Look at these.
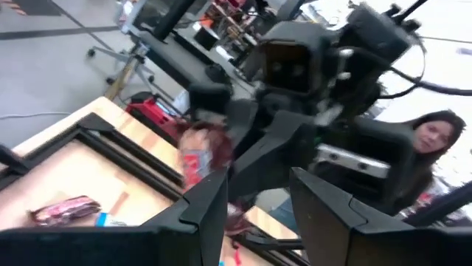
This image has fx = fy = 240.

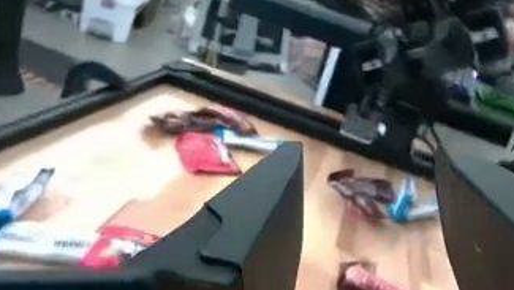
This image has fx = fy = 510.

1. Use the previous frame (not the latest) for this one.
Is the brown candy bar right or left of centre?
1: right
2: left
2: left
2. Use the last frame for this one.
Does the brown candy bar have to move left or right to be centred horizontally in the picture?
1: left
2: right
1: left
